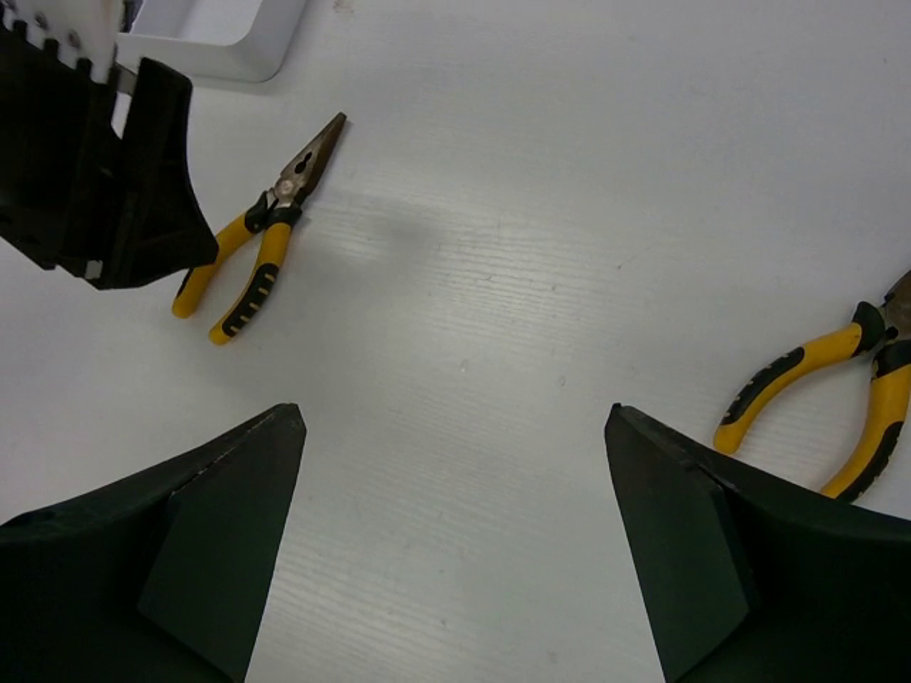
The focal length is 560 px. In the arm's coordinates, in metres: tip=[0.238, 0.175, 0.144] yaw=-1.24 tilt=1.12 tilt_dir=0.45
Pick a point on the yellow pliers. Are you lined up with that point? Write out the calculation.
Yellow pliers: at (274, 214)
Where the gripper would land if lowered straight down: (526, 448)
Offset right in the image: about -0.147 m
Offset up in the image: about 0.144 m
Image right, in the arm's axes = (cos(yaw), sin(yaw)) = (cos(-1.24), sin(-1.24)) = (0.325, -0.946)
Image up, in the arm's axes = (-sin(yaw), cos(yaw)) = (0.946, 0.325)
Move = offset right * image right + offset up * image up = -0.147 * (0.325, -0.946) + 0.144 * (0.946, 0.325) = (0.088, 0.186) m
Goal = tip + move = (0.238, 0.175) + (0.088, 0.186) = (0.326, 0.361) m
Distance to move = sqrt(0.088^2 + 0.186^2) = 0.206 m
Lined up (within 0.02 m)? 0.206 >= 0.02, so no
